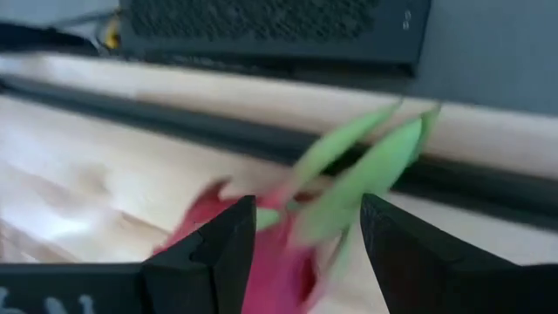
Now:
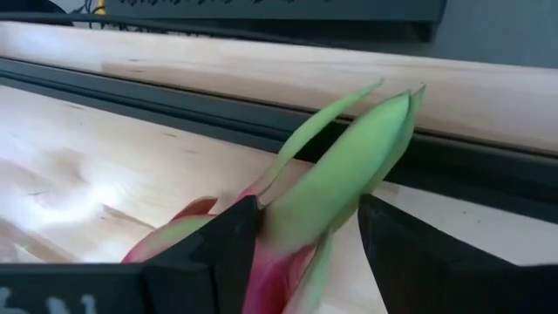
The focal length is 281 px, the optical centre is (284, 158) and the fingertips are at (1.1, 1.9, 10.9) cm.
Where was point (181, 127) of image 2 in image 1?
[205, 144]
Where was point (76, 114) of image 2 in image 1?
[106, 133]
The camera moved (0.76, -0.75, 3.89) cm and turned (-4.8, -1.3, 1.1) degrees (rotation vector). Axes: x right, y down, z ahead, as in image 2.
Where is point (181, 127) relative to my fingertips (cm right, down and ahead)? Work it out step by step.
Same point in image 1: (205, 144)
Lens distortion: small
Without the rotation = (205, 144) rotated by (4.8, 1.3, -1.1) degrees = (211, 122)
Disparity in x = 211 − 181 = 30 px
Pixels from centre = 211 − 284 = -73 px
Depth = (focal length × move right − pixels from centre × move ahead) ÷ disparity = (281 × 0.76 − (-73) × 3.89) ÷ 30 = (213.56 − (-283.97)) ÷ 30 = 497.53 ÷ 30 = 16.6 cm
Right of the camera = (x − centre x) × depth ÷ focal length = (181 − 284) × 16.6 ÷ 281 = -6.1 cm
Down from the camera = (y − centre y) × depth ÷ focal length = (127 − 158) × 16.6 ÷ 281 = -1.8 cm
Offset = (right, down, depth) − fingertips = (-6.1, -1.8, 16.6) − (1.1, 1.9, 10.9) = (-7.2, -3.7, 5.7) cm
Between the fingers? no
